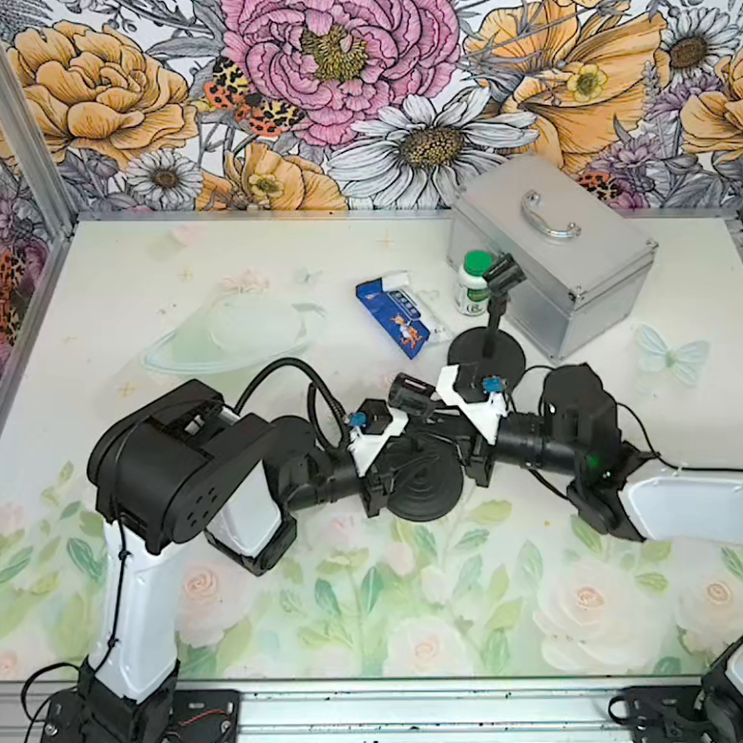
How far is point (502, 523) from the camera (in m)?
0.901
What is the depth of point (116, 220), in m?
1.271
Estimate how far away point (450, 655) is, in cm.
80.7
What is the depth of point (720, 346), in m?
1.072
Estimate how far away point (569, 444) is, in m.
0.711
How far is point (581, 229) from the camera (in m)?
0.991
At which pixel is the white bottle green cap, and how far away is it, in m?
(471, 296), 1.072 m
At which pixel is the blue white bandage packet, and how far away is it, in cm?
(391, 298), 107.9 cm
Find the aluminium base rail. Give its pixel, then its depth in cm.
(546, 732), 76.9 cm
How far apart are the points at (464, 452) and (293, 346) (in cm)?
36.5
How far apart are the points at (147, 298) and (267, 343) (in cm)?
21.6
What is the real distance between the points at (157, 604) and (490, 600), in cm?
40.9
